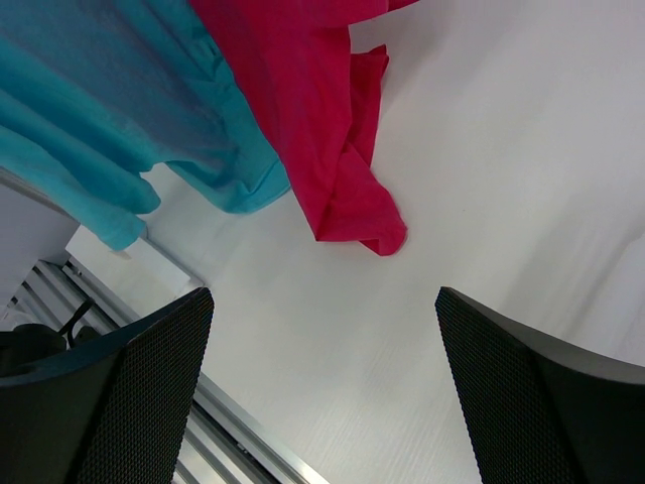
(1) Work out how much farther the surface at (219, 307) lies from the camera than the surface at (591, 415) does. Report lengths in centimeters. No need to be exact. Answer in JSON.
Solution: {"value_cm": 40}
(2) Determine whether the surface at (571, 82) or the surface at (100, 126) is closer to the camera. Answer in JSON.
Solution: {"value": "surface at (100, 126)"}
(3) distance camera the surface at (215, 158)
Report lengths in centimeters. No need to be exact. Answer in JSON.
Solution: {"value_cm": 47}
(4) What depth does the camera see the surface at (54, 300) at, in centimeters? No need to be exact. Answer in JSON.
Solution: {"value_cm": 60}
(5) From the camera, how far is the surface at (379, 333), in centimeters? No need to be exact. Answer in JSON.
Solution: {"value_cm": 37}
